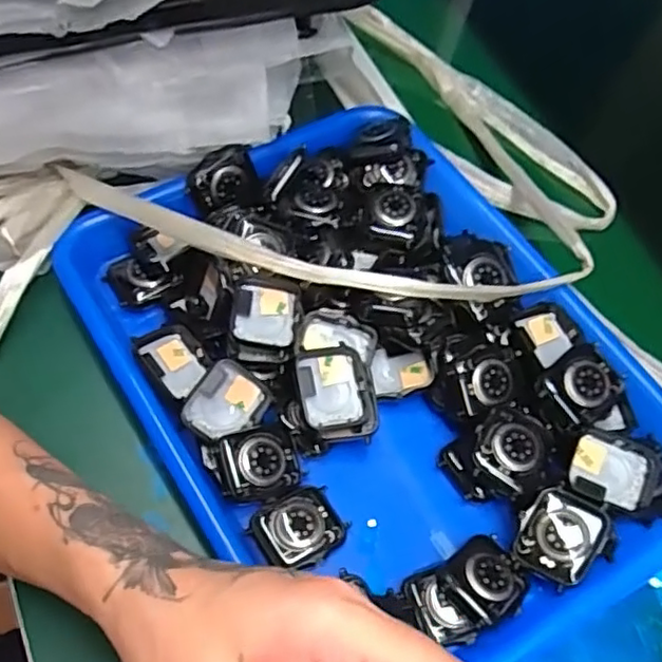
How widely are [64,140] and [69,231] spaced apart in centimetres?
5.0

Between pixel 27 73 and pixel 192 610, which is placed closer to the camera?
pixel 192 610

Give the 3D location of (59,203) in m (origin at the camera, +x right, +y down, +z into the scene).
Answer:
(-0.166, -0.075, 0.404)

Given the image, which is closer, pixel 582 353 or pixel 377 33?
pixel 582 353

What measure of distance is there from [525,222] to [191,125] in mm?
227

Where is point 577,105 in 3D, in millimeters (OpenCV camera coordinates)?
(656, -586, 1979)

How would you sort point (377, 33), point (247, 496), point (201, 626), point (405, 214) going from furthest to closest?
point (377, 33) → point (405, 214) → point (247, 496) → point (201, 626)

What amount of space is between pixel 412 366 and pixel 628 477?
0.408 ft

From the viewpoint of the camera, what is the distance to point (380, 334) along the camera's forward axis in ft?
1.218

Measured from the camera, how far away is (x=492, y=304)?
0.383 meters

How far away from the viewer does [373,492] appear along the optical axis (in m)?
0.344

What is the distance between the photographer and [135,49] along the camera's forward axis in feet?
1.200

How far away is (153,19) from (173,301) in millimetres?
141

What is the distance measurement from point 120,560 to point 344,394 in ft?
0.530

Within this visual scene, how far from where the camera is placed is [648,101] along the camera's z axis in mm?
2001

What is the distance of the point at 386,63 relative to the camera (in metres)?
0.564

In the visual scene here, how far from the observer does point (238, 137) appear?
0.418 metres

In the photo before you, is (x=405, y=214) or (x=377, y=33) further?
(x=377, y=33)

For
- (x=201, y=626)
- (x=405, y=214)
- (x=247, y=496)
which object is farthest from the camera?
(x=405, y=214)

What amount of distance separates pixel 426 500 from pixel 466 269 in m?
0.130

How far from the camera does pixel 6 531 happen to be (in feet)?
0.819

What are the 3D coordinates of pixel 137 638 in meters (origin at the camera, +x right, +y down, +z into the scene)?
(-0.065, 0.103, 0.200)

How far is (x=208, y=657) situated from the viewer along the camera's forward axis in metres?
0.188
